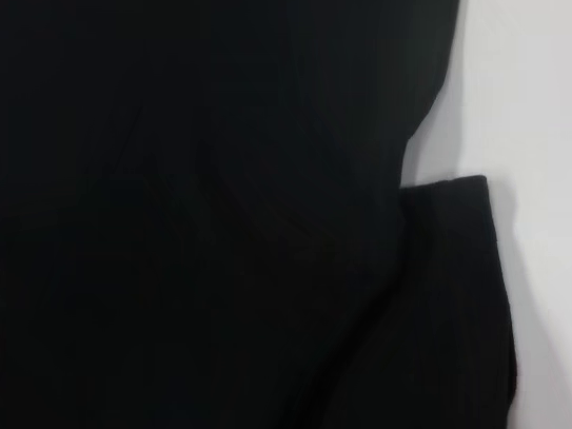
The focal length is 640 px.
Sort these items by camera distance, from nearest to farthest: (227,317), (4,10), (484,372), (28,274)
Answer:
(484,372), (227,317), (28,274), (4,10)

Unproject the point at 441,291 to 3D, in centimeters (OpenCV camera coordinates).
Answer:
(5.2, 2.6, 21.4)

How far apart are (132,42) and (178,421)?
0.576 ft

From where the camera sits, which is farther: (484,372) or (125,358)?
(125,358)

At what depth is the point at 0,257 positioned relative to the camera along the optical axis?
0.28m

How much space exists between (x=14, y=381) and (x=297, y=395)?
0.12m

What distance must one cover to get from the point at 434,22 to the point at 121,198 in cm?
14.6

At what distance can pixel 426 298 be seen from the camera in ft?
0.70

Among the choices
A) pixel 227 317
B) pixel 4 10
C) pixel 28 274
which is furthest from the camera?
pixel 4 10

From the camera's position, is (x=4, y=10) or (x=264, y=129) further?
(x=4, y=10)

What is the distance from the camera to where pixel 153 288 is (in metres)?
0.25

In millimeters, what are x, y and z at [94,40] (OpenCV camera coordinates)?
(-93, -84, 312)

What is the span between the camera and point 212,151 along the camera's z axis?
26.6 cm

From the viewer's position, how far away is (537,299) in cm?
20.5

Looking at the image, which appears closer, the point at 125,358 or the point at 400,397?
the point at 400,397

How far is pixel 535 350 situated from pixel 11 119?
9.95 inches

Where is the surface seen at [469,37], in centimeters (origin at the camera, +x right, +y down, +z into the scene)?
(7.0, -6.7, 24.6)

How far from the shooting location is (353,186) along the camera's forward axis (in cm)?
23.9

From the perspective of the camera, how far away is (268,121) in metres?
0.26

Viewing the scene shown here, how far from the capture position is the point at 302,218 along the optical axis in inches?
9.47

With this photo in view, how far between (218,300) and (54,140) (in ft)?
0.39

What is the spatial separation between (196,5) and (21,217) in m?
0.12

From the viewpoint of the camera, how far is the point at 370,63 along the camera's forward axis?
0.841 ft
